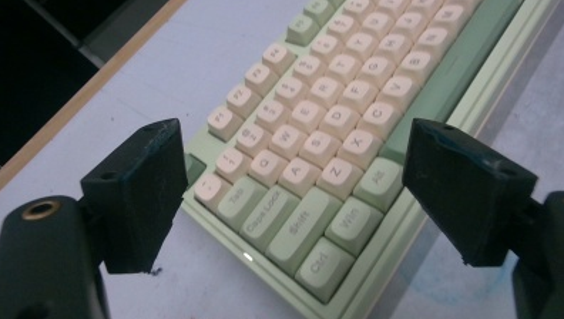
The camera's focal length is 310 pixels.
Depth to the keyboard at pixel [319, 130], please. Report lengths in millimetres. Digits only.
170
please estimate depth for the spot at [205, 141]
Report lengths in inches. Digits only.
8
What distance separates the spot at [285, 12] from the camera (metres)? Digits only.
0.30
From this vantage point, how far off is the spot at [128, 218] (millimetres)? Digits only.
72
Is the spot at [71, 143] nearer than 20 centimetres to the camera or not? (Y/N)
N
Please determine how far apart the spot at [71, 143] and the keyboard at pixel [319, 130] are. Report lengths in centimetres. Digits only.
29
